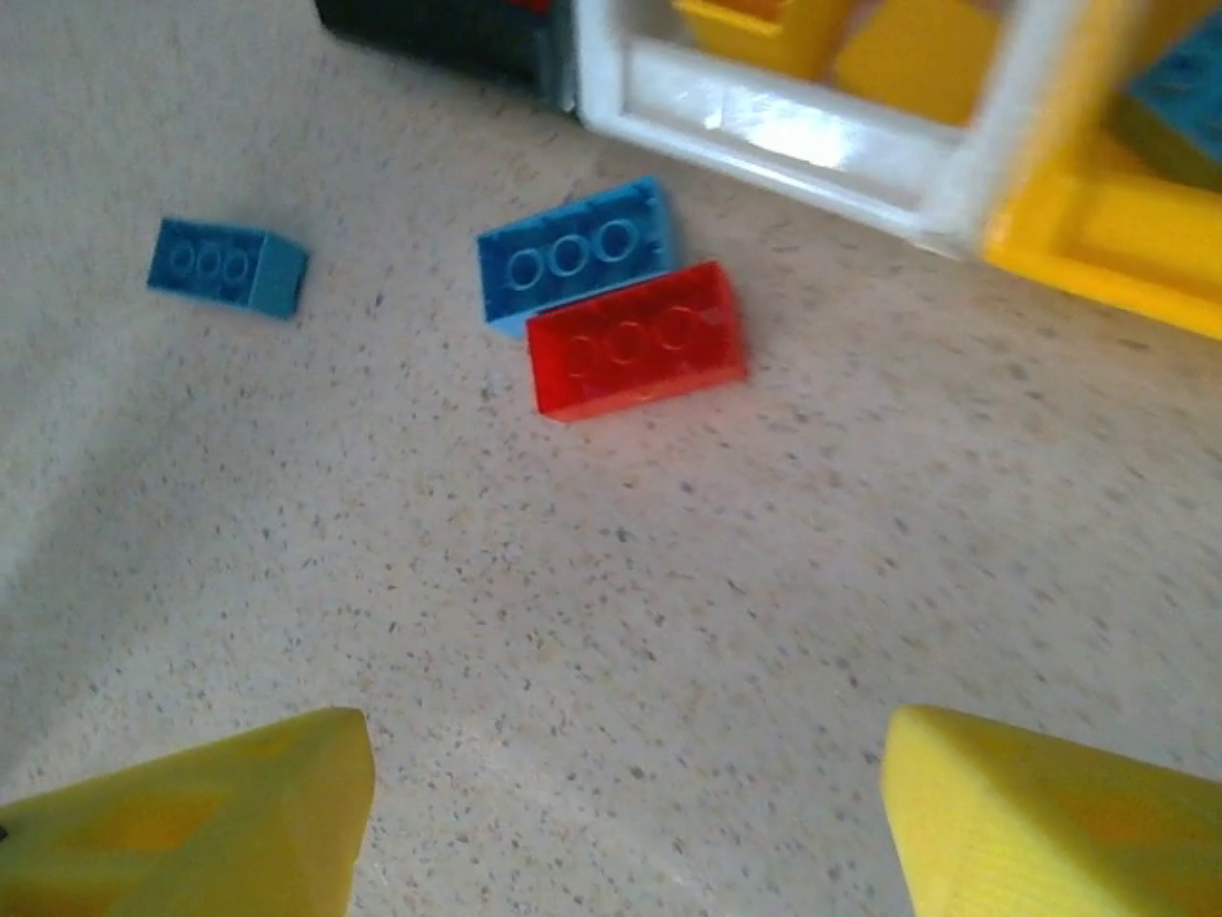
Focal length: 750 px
In the camera image, is it false that the red lego at pixel (655,339) isn't on the blue lego at pixel (231,266)'s left? -> no
In the camera image, which one lacks the other on its left side: the blue lego at pixel (231,266) or the red lego at pixel (655,339)? -> the blue lego
